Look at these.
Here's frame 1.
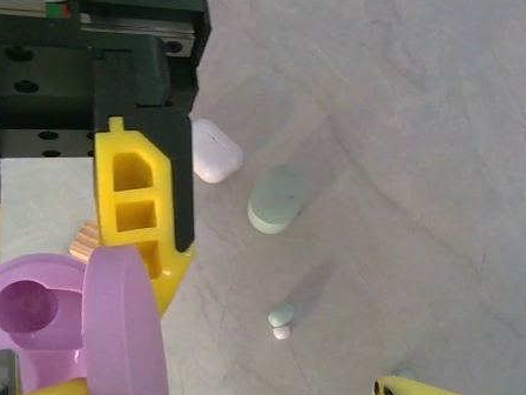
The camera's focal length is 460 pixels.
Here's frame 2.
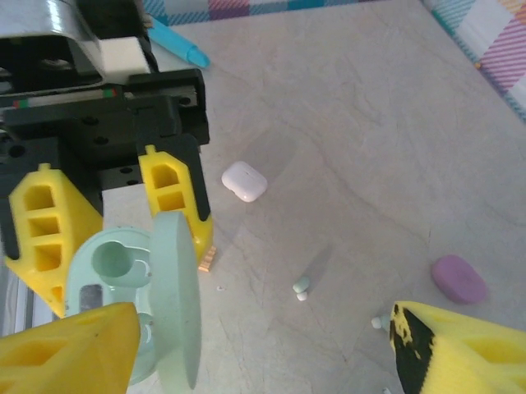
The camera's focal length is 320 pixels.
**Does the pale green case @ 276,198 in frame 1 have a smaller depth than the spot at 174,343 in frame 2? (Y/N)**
N

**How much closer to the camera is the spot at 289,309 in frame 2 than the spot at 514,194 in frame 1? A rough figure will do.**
76 millimetres

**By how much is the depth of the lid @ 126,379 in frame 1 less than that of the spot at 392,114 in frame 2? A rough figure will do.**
451 millimetres

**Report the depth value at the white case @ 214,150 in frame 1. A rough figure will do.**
398 millimetres

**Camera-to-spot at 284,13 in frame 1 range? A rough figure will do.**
529 millimetres

